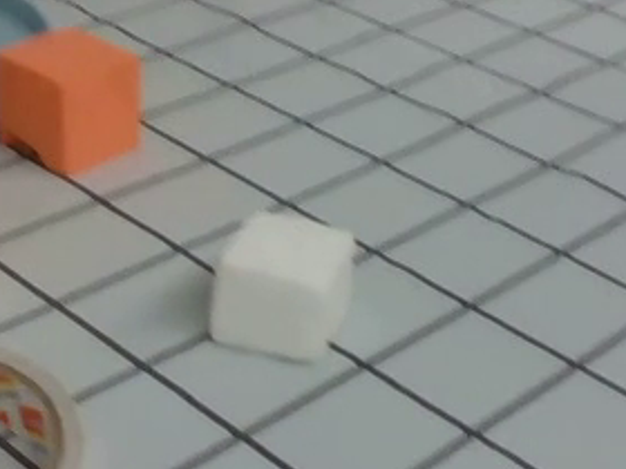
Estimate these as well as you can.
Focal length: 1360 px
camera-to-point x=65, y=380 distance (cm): 38.2
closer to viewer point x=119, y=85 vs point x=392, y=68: point x=119, y=85
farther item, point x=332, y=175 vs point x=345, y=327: point x=332, y=175
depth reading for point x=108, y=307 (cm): 41.7
